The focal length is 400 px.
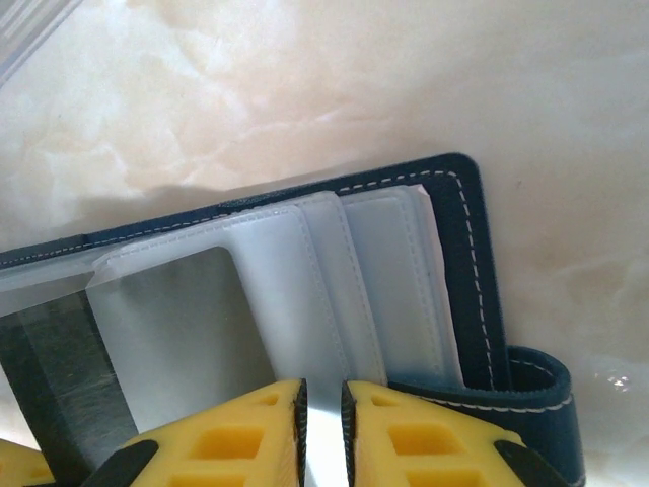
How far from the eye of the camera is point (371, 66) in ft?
0.255

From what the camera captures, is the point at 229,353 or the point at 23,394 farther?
the point at 23,394

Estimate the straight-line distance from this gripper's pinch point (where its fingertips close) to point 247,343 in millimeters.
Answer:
23

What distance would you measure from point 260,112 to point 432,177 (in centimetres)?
4.0

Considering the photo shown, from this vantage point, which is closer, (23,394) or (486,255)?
(486,255)

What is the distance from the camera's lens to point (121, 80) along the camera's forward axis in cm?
9.9

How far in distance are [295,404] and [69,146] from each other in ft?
0.305

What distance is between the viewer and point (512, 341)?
3.22 inches

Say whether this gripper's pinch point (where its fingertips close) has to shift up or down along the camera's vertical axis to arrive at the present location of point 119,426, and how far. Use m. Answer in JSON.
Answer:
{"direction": "down", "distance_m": 0.021}

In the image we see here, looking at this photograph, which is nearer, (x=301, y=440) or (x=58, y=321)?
(x=301, y=440)

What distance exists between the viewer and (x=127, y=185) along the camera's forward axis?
10.6cm

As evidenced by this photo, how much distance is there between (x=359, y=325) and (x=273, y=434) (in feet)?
0.092

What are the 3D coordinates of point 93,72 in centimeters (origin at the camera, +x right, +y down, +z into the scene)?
(-5.9, -4.5, 10.1)

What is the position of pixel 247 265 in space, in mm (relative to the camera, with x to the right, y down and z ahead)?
(-17, 4, 90)

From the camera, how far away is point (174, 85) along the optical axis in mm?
94

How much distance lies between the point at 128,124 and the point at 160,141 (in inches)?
0.43

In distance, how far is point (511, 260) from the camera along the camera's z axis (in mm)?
78

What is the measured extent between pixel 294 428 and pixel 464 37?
8.1 cm

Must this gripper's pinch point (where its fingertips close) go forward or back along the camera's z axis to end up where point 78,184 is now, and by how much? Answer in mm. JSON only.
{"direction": "forward", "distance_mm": 19}

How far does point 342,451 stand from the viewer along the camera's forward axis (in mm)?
95

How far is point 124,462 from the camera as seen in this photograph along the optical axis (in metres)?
0.058

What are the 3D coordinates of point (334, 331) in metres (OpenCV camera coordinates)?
(0.002, 0.018, 0.086)

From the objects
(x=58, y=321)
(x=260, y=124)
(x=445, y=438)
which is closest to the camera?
(x=445, y=438)

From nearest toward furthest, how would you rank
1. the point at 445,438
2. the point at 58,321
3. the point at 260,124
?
the point at 445,438, the point at 260,124, the point at 58,321

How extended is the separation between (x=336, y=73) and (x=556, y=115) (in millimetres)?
42

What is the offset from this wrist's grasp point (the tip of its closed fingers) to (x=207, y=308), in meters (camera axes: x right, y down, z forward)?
(-0.030, -0.020, 0.007)

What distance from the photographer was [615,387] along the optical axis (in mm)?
77
